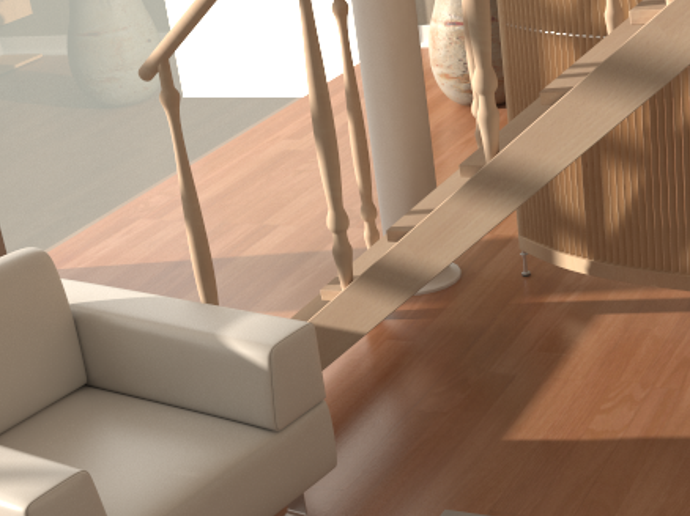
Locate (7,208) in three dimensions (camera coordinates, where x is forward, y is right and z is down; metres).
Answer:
(5.49, -1.31, -0.19)

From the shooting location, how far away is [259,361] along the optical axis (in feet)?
10.2

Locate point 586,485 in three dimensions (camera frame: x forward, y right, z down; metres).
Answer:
(3.45, 0.60, 0.57)

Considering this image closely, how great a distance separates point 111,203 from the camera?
19.9 ft

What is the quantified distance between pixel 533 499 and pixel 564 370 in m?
0.71

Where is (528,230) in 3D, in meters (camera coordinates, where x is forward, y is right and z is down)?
(4.66, 0.61, -0.09)

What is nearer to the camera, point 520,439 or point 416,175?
point 520,439

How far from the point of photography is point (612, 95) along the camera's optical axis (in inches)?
115

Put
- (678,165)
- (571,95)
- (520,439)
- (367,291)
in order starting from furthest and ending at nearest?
(678,165) → (520,439) → (367,291) → (571,95)

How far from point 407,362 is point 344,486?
731mm

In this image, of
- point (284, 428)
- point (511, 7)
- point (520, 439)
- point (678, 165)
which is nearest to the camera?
point (284, 428)

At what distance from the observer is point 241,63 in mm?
6941

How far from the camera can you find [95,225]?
5.92 metres

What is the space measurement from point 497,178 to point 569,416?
3.11 ft

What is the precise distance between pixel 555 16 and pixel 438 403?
1212 mm

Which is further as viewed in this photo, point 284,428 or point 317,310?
point 317,310

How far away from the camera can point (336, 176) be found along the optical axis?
11.0 feet

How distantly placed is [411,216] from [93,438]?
0.94m

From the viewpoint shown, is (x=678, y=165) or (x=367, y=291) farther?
(x=678, y=165)

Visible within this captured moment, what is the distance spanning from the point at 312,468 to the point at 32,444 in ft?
2.12

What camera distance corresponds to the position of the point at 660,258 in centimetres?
425

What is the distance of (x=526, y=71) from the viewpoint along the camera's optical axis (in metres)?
4.40

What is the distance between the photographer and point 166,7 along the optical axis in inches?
251
